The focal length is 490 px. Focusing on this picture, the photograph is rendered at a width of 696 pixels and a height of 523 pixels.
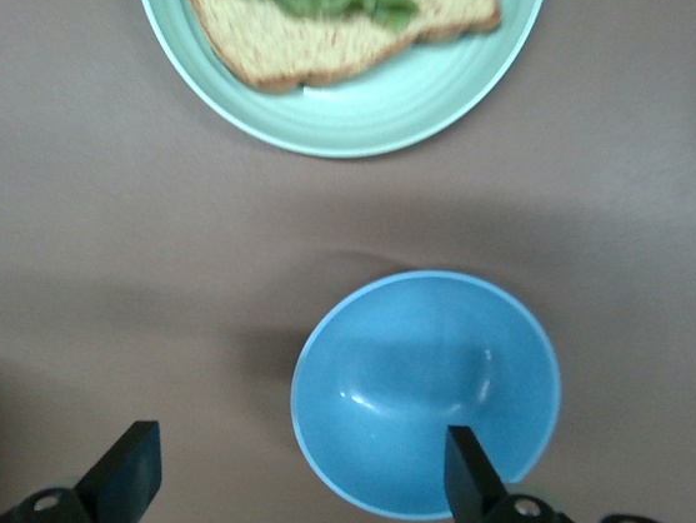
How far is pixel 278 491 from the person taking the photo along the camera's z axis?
1.016 feet

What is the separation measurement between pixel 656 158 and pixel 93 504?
0.31 meters

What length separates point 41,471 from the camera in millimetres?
303

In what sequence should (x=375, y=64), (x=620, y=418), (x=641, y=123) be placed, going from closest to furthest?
(x=375, y=64)
(x=641, y=123)
(x=620, y=418)

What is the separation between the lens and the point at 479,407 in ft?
0.95

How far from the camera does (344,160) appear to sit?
0.27 metres

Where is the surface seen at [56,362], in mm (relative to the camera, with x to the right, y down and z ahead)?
(-179, 62, 290)

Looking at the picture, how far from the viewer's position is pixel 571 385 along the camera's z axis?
0.30 meters

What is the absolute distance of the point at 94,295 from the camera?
0.28 metres

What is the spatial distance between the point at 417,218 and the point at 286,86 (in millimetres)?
101

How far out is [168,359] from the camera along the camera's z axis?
0.29 m

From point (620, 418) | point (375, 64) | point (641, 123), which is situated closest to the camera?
point (375, 64)

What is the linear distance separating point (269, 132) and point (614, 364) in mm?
247

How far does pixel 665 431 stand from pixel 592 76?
0.22 meters

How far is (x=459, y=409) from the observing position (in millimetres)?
293

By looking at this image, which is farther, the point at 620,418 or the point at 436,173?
the point at 620,418

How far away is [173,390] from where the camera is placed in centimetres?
29.5

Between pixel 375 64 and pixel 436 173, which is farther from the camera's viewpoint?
pixel 436 173

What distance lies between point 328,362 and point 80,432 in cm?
16.9

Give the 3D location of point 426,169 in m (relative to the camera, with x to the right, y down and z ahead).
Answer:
(0.044, -0.052, 0.275)

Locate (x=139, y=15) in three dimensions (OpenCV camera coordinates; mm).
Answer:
(-111, -131, 255)

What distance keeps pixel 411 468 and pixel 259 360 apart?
109 millimetres

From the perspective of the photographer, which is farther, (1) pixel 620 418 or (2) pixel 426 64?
(1) pixel 620 418
